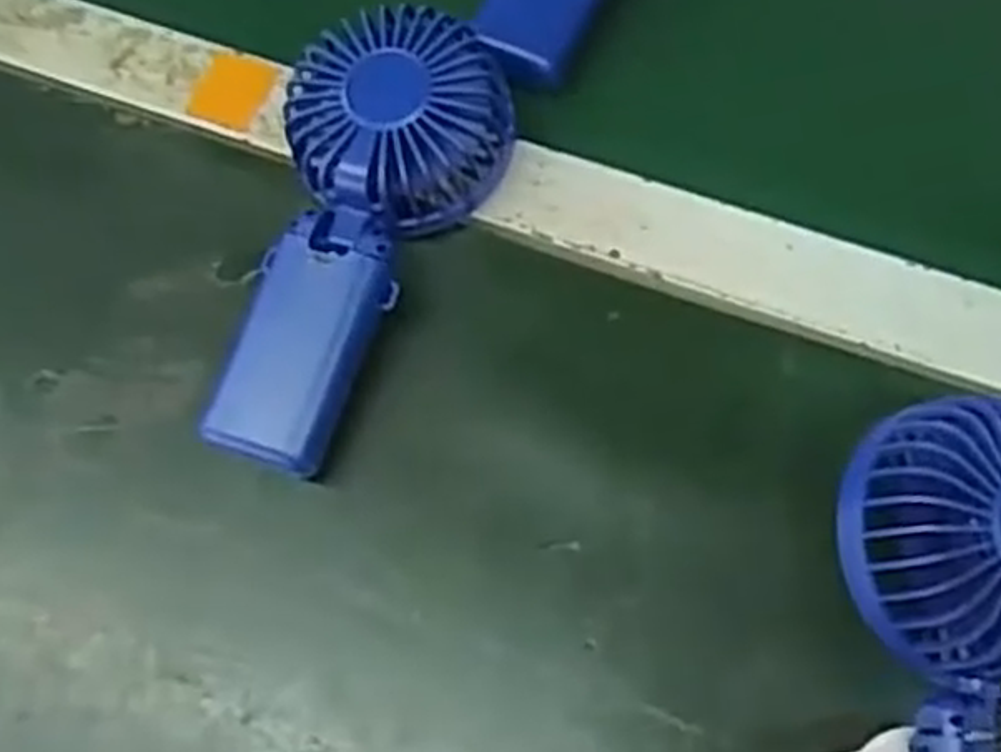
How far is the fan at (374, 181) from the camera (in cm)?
45.4
